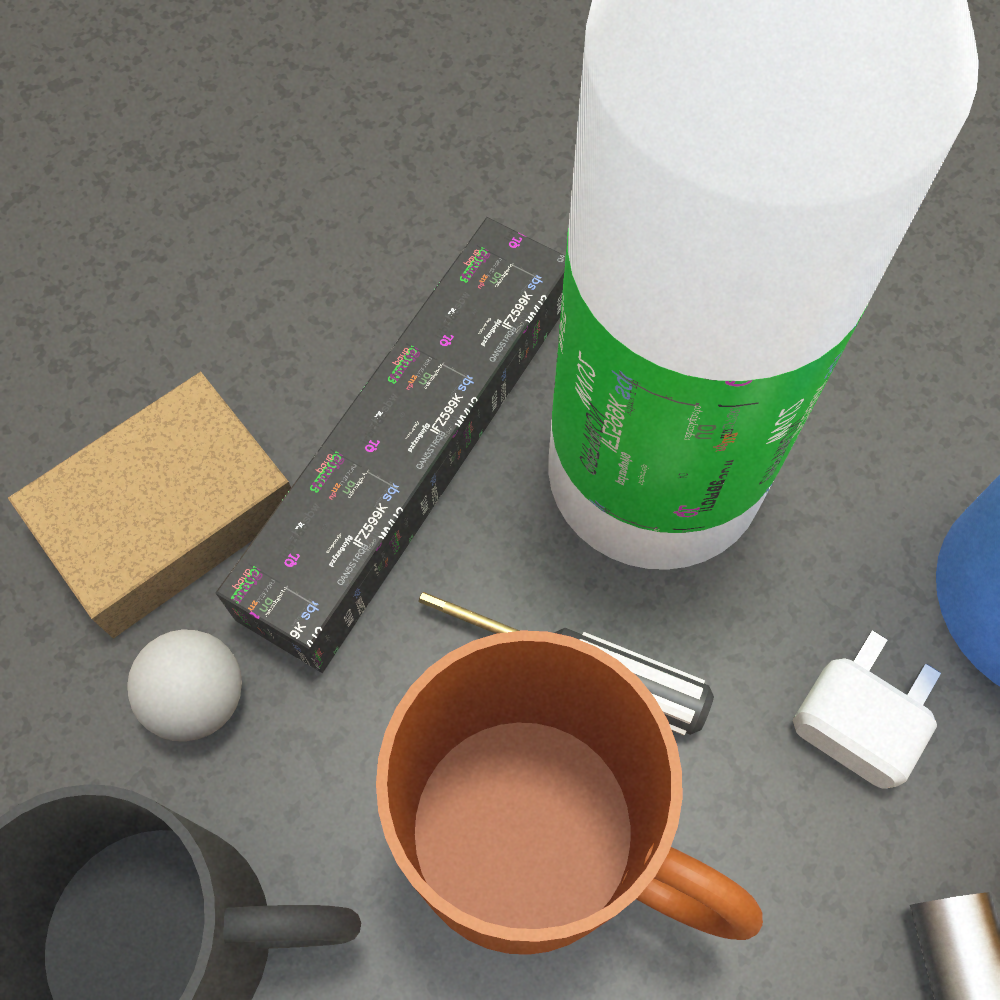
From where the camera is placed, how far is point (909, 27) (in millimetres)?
231

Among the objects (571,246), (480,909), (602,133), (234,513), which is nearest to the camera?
(602,133)

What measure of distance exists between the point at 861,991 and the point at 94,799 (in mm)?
263

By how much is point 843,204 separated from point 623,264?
0.200 ft

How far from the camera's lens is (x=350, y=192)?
53.3 centimetres

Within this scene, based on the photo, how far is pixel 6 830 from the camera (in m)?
0.347

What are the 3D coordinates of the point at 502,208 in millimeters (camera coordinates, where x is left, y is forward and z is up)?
(-1, 530, 131)

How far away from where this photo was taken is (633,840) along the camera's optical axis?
1.345 feet

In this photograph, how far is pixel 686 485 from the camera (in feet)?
1.271

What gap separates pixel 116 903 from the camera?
0.413 meters

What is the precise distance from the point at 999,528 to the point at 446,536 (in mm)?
203

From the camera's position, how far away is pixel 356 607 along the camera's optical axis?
17.51 inches

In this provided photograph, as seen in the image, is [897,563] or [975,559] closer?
[975,559]

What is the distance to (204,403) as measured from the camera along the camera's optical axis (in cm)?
46.2

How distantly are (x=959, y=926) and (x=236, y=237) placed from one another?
395 mm

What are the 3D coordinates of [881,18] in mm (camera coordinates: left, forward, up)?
(-73, 227, 92)

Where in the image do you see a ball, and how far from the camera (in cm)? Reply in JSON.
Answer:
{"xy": [184, 685], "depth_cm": 40.7}

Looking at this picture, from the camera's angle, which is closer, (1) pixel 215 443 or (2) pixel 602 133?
(2) pixel 602 133

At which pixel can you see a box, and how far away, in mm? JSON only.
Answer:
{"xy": [153, 504], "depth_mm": 445}
